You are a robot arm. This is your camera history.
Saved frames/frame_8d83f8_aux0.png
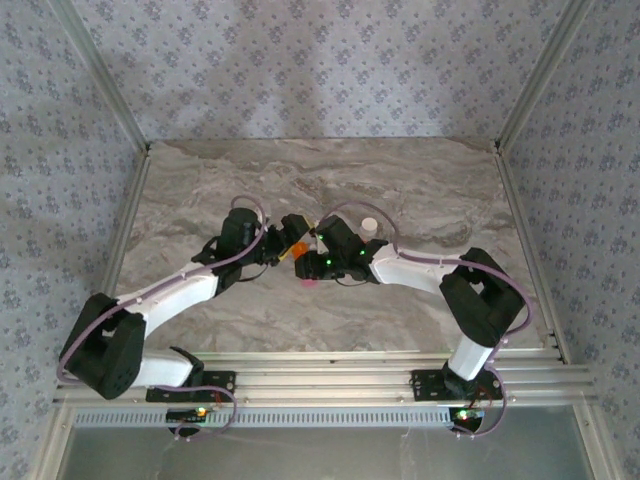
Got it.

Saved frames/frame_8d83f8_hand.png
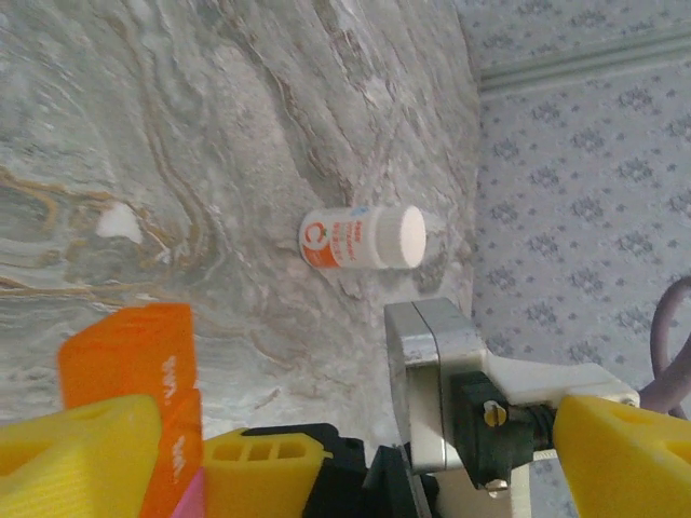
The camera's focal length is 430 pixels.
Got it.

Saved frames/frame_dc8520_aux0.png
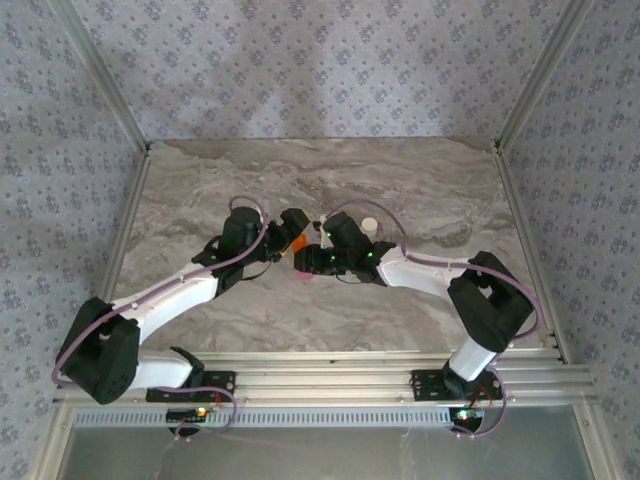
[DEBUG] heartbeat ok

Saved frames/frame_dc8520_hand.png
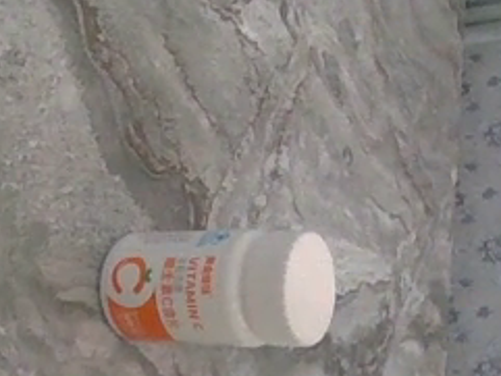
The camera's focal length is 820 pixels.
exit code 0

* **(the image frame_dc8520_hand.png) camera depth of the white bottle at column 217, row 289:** 11.3 inches
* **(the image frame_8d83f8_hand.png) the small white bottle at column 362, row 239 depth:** 10.9 inches
